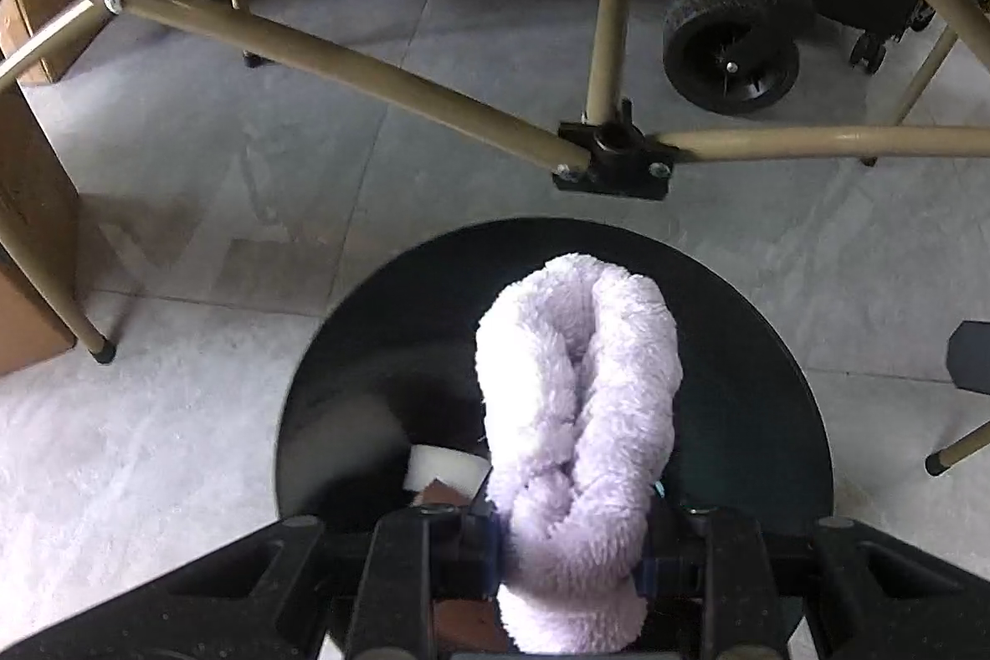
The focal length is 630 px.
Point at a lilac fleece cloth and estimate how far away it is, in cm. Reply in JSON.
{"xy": [576, 345], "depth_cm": 15.3}
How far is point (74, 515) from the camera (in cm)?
40.2
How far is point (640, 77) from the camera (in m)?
0.762
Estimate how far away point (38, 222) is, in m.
0.427
